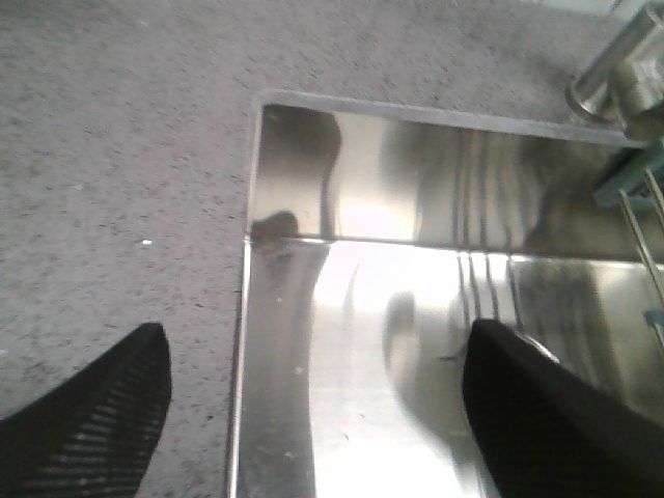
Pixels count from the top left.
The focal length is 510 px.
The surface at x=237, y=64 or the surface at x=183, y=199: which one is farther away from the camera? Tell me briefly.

the surface at x=237, y=64

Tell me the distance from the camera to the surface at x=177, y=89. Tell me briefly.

Maybe 372 millimetres.

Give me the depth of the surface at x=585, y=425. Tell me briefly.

I'd estimate 74 millimetres.

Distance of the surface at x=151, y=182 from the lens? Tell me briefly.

Roughly 326 millimetres from the viewpoint.

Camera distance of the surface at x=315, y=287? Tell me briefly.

523 millimetres.

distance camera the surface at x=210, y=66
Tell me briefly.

391 millimetres.

